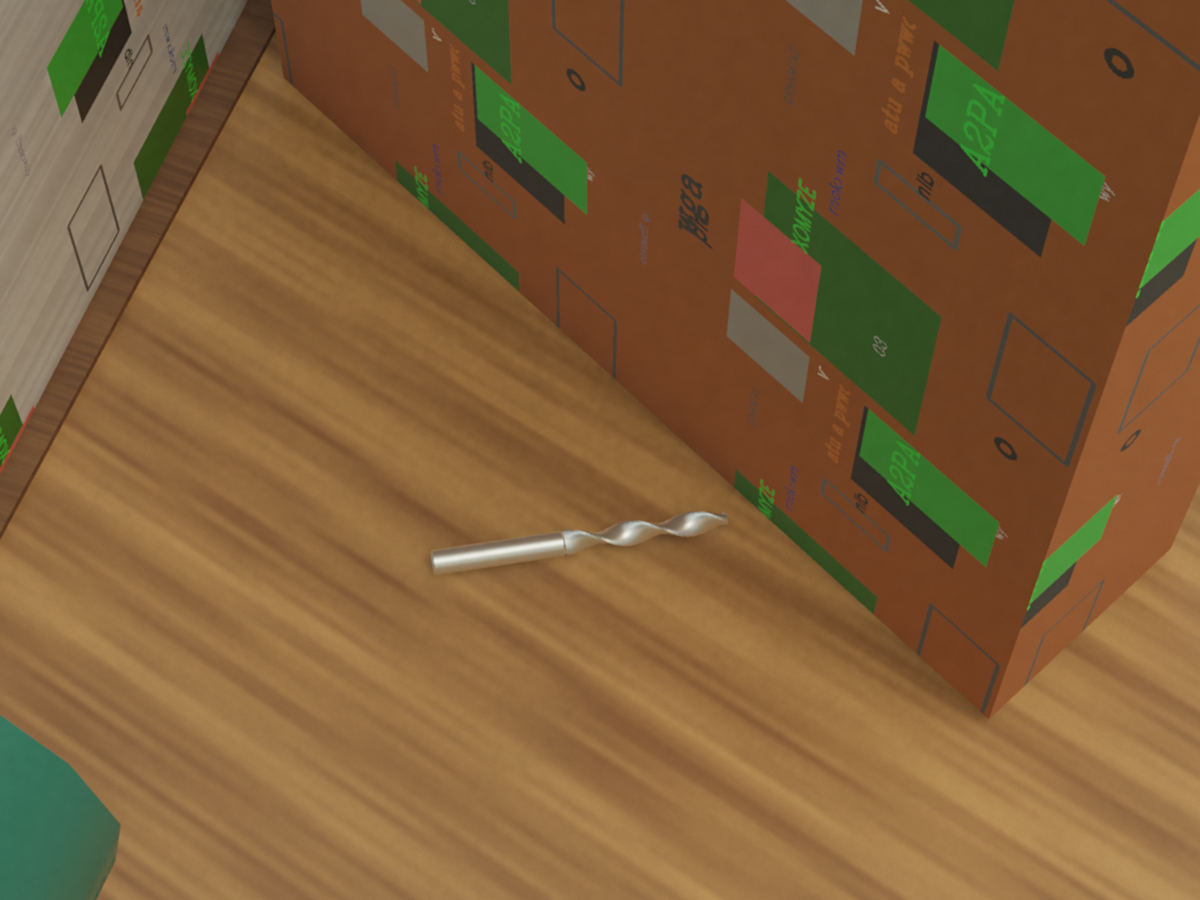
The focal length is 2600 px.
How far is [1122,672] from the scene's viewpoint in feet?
1.634

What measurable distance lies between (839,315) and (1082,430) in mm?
54

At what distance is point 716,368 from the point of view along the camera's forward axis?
1.594 ft

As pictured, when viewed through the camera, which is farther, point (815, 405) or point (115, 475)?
point (115, 475)

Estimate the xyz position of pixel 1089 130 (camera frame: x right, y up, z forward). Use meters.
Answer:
(0.065, 0.042, 0.345)

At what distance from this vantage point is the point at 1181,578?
508mm

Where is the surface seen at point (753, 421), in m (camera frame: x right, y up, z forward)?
(0.029, 0.005, 0.488)

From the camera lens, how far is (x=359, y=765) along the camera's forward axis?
0.488 meters

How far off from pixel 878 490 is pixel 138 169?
6.89 inches

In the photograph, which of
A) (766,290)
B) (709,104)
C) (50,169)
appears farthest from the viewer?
(50,169)

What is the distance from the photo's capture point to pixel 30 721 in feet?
1.613

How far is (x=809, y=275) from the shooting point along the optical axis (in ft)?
1.421

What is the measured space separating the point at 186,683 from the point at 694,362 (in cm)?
11.4

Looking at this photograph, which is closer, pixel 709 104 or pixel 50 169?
pixel 709 104

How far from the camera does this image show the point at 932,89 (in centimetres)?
36.8

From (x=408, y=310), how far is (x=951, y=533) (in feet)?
0.451

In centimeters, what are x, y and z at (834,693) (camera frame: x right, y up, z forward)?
(4.5, -4.6, 49.6)

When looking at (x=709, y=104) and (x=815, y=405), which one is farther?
(x=815, y=405)

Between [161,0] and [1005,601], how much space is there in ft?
0.685

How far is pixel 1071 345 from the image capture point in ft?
1.256

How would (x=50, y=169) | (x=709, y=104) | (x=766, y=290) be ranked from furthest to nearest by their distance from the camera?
(x=50, y=169), (x=766, y=290), (x=709, y=104)

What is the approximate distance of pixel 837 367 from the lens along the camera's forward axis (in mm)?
447

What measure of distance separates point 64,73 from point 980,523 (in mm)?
190
